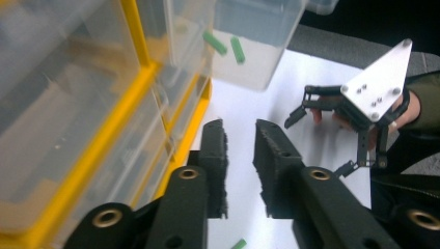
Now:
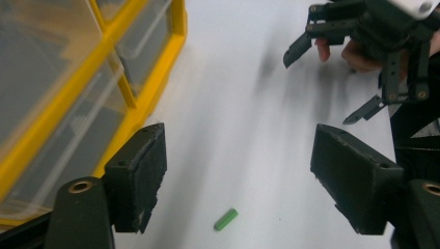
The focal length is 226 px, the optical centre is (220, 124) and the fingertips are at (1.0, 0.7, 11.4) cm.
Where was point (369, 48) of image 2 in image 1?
[349, 120]
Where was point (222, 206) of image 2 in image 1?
[235, 236]
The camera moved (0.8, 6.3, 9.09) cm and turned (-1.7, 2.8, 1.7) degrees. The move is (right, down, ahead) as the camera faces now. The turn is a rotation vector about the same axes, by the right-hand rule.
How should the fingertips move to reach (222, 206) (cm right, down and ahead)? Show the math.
Match in image 1: (235, 236)
Lens distortion: small
Corrected for the turn = (235, 236) rotated by (1.7, -2.8, -1.7) degrees = (227, 227)
Shift in y = 227 - 206 = 21 px
Pixels from centre = 227 - 124 = 103 px
Depth = (focal length * move down - pixels from centre * move ahead) / shift = (226 * 6.3 - 103 * 9.09) / 21 = (1423.8 - 936.27) / 21 = 487.53 / 21 = 23.2 cm
Right of the camera = (x - centre x) * depth / focal length = (222 - 220) * 23.2 / 226 = 0.2 cm
Down from the camera = (y - centre y) * depth / focal length = (206 - 124) * 23.2 / 226 = 8.4 cm
From the fingertips = (right, down, depth) - fingertips = (0.2, 8.4, 23.2) - (1.0, 0.7, 11.4) = (-0.8, 7.7, 11.8) cm
If I closed now, would that point be between the fingertips? no
